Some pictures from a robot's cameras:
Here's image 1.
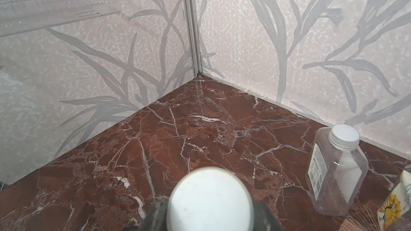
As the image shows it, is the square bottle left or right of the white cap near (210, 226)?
right
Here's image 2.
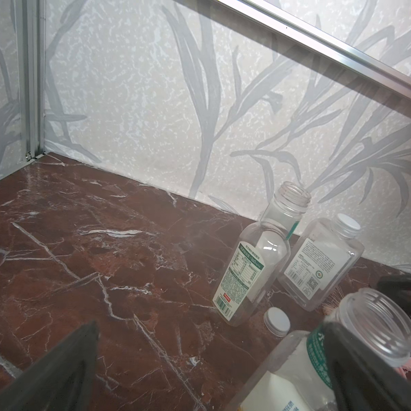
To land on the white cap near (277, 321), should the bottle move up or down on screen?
down
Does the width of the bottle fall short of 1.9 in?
no
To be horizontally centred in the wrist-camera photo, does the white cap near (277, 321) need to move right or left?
left
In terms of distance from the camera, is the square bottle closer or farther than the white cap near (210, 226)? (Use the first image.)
farther
